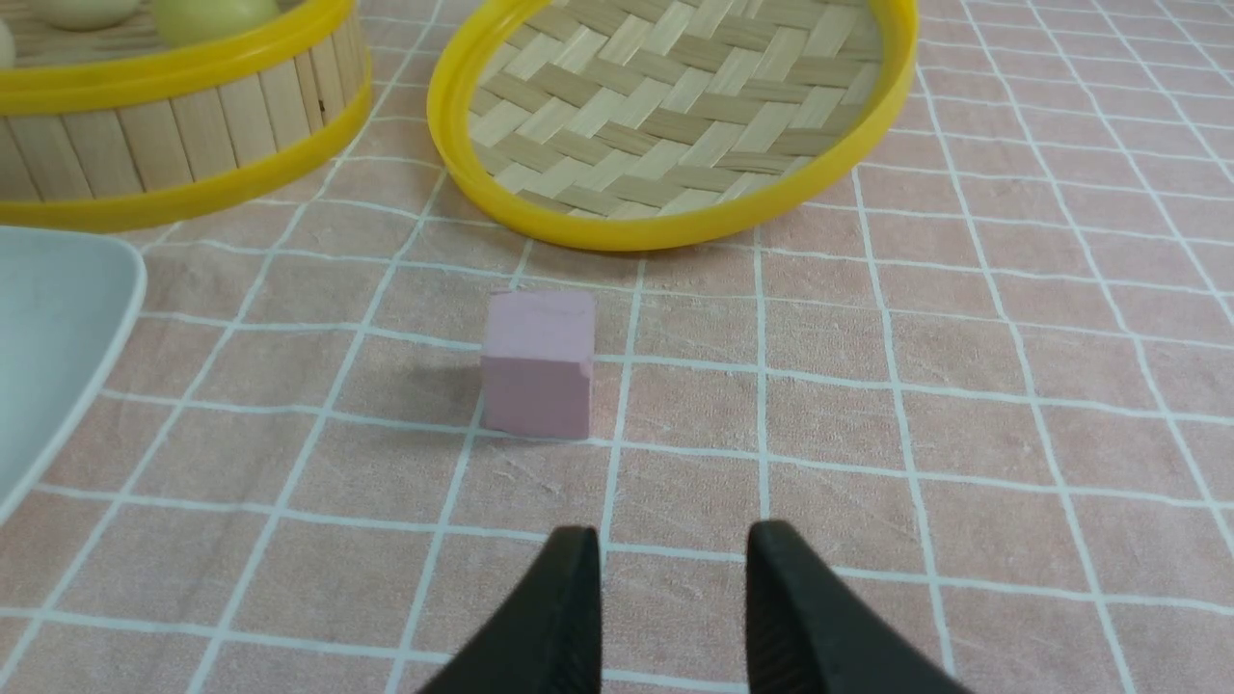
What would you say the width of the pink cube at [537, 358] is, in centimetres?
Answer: Around 3.4 cm.
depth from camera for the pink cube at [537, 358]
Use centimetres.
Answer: Around 26.9 cm.
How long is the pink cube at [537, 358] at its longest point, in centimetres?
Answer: Around 4.8 cm.
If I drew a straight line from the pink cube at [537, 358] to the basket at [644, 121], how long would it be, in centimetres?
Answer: Around 19.6 cm.
